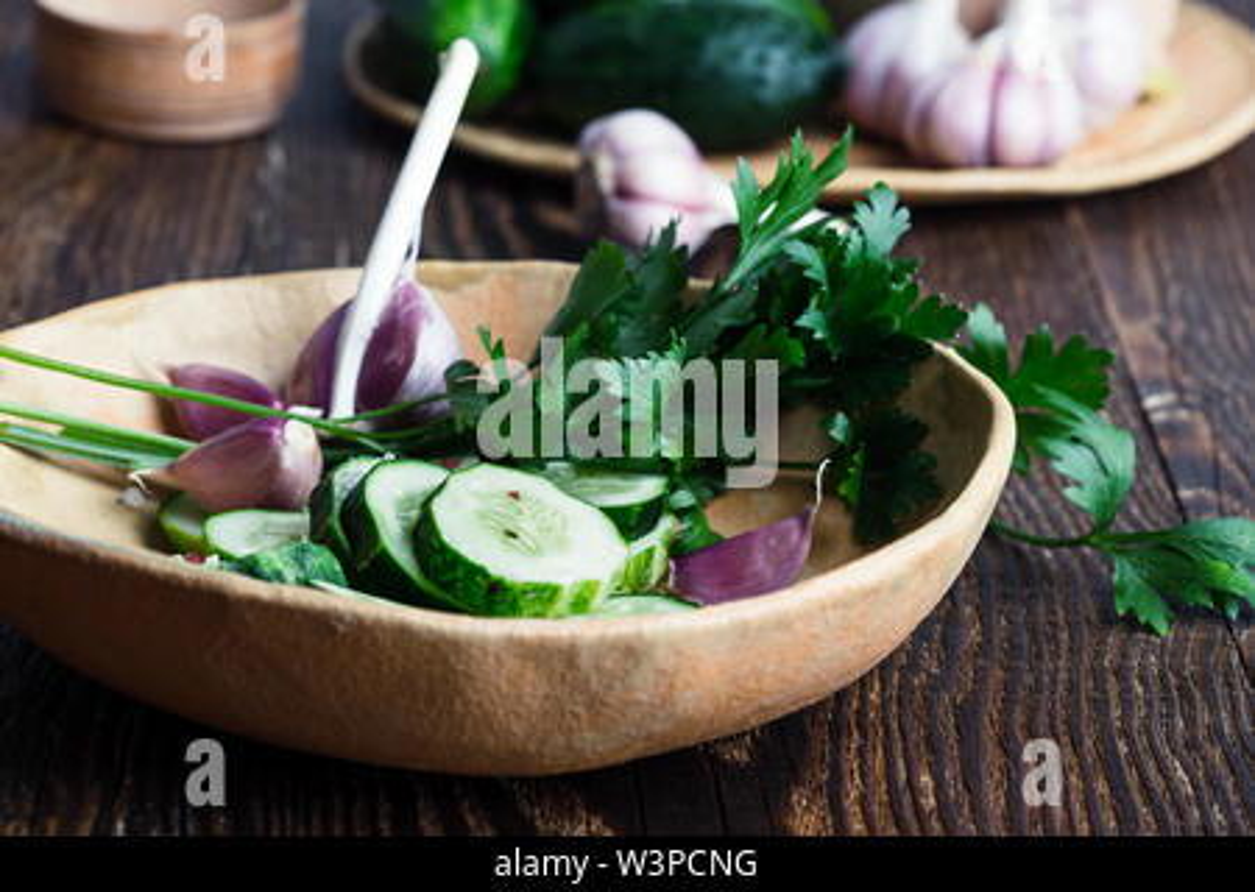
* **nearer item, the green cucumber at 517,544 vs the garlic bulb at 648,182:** green cucumber
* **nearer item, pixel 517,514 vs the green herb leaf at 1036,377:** pixel 517,514
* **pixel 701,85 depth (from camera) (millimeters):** 797
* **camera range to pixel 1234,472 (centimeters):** 64.4
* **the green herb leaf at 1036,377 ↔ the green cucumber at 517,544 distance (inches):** 5.8
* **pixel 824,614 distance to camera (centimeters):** 48.5
